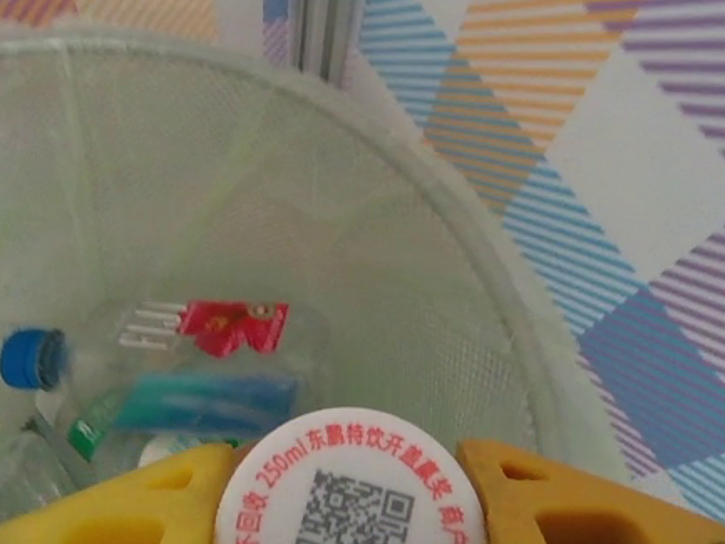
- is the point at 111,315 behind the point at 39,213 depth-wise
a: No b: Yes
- b
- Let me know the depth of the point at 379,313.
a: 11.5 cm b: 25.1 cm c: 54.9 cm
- b
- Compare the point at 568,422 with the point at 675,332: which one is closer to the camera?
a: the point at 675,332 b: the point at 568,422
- b
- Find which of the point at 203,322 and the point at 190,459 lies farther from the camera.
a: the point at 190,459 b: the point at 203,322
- b
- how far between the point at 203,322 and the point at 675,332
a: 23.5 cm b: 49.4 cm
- a
